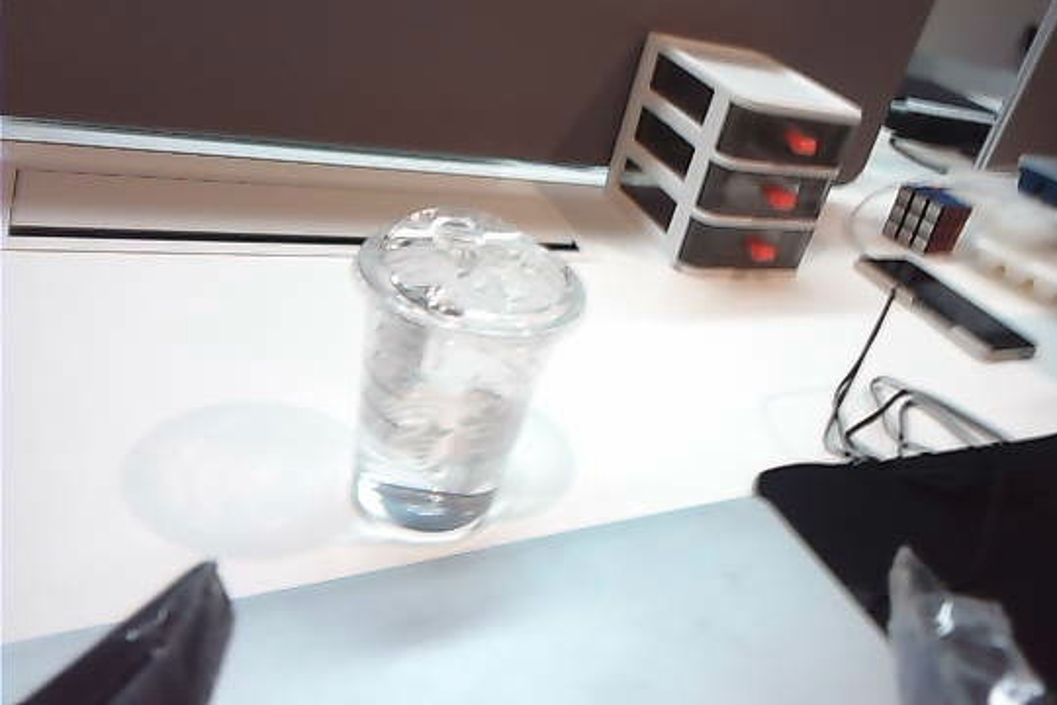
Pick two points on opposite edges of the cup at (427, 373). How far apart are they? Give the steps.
True size ≈ 14.2 cm
Edges: (363, 513), (498, 220)
Apparent size = √((498 − 363)² + (513 − 220)²) = 323 px
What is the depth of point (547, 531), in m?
0.416
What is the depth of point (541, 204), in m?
0.764
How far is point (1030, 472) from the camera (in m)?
0.581
